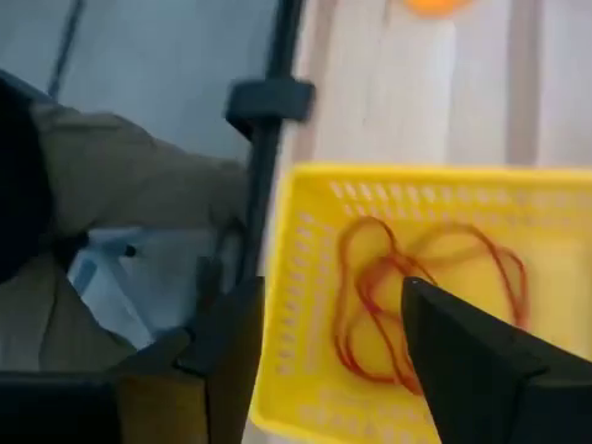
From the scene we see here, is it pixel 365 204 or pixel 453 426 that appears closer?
pixel 453 426

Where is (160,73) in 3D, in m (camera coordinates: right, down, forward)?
(-0.493, -0.542, 1.454)

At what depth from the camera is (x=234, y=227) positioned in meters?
0.25

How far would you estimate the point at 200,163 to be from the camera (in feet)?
2.19

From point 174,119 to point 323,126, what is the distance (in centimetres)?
125.3

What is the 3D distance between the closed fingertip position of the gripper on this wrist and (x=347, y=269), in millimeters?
109

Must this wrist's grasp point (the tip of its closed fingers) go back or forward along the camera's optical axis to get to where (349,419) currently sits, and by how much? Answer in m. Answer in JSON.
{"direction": "forward", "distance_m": 0.059}

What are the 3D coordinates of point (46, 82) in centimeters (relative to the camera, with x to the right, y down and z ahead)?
(-106.1, -59.4, 168.4)

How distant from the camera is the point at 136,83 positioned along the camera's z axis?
1487 mm

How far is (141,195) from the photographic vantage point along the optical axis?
62.5 cm

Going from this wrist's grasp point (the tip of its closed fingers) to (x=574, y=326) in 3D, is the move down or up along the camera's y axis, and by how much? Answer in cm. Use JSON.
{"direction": "down", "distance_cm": 2.7}

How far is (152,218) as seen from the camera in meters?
0.64

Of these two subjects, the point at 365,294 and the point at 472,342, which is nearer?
the point at 472,342

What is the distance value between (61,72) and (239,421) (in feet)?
6.48

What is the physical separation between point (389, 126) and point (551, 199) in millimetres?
98

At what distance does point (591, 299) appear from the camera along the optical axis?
176 millimetres

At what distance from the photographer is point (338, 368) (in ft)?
0.67

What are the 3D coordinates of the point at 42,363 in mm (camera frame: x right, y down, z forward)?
(-358, 199, 559)

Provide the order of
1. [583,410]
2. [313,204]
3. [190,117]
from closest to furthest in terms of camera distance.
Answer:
[583,410] < [313,204] < [190,117]

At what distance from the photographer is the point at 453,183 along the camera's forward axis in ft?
0.53

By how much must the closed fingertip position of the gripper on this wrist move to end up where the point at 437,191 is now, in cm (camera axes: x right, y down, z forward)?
(5.0, -3.2, 6.3)

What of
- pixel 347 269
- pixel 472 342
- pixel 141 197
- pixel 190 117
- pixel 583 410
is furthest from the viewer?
pixel 190 117

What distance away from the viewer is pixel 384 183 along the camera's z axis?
0.17 m

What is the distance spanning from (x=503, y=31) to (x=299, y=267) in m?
0.17

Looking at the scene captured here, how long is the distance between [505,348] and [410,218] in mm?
143

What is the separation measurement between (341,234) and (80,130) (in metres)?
0.58
